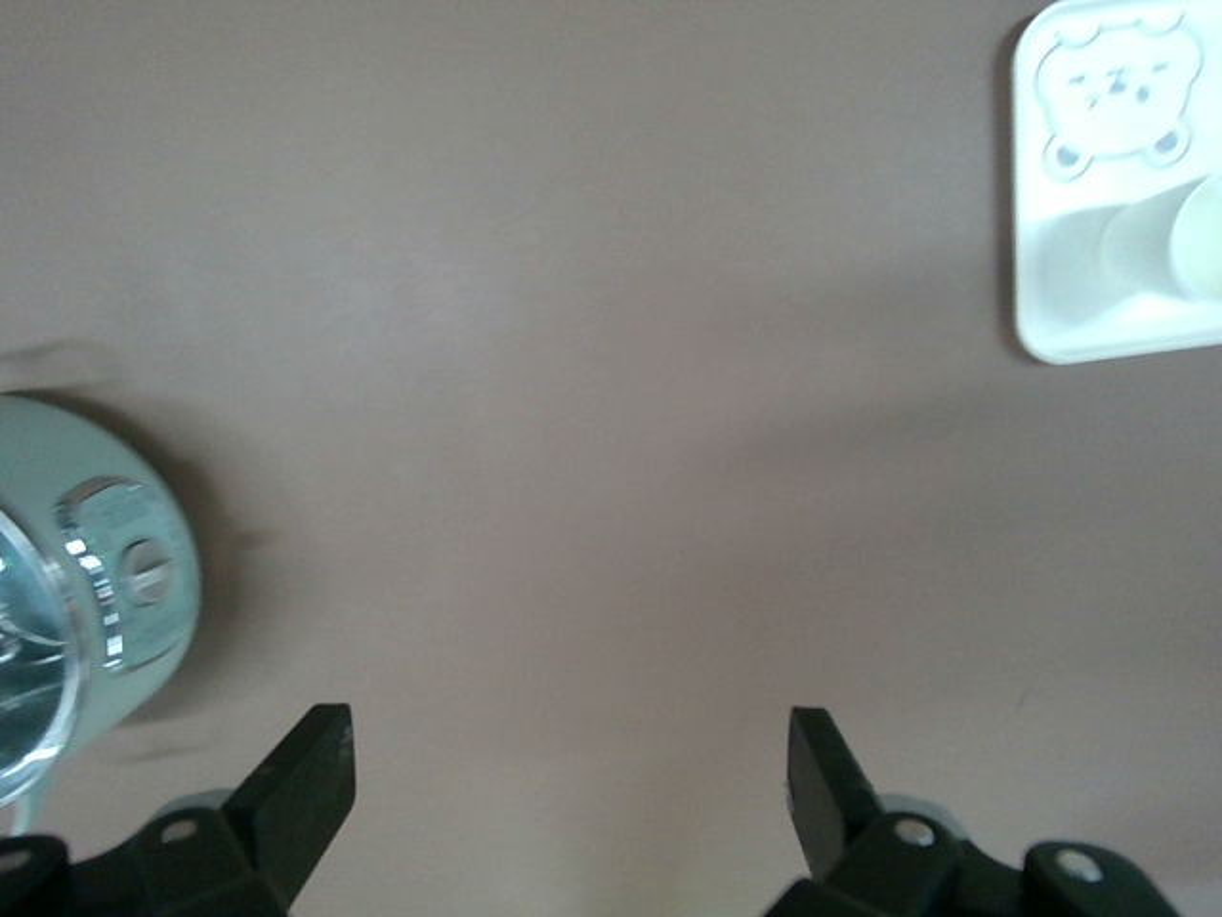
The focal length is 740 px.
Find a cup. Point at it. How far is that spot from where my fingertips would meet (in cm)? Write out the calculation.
Where the fingertips would meet: pixel (570, 746), depth ≈ 16.4 cm
Cup: pixel (1159, 247), depth ≈ 43.4 cm
Ahead = object depth - fingertip depth = 43.4 - 16.4 = 27.0 cm
Right of the fingertips ≈ 33.1 cm
Down from the fingertips ≈ -19.2 cm
Straight-line distance = sqrt(ahead^2 + right^2 + down^2) = sqrt(27.0^2 + 33.1^2 + (-19.2)^2) = 46.8 cm
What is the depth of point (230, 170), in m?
0.486
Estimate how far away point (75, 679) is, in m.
0.423
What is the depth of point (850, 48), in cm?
46.5
